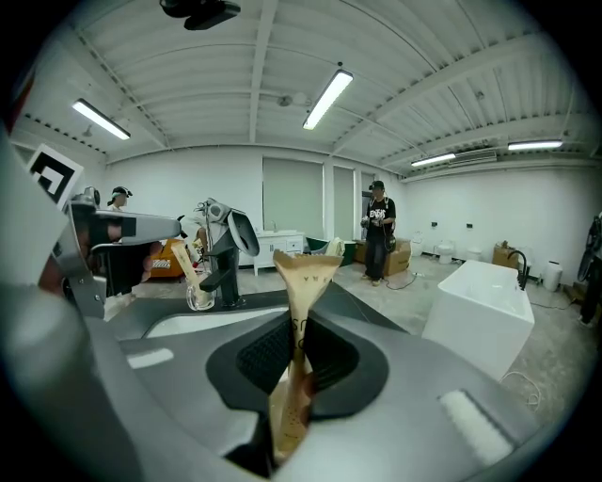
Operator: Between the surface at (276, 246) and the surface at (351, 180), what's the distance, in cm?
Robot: About 282.7 centimetres, straight-line.
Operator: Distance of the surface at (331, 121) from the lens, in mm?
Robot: Maybe 2142 millimetres.
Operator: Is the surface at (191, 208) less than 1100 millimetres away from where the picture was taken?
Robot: no
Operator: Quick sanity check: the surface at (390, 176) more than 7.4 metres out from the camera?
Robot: no
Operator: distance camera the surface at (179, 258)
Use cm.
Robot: Approximately 34.7 centimetres.
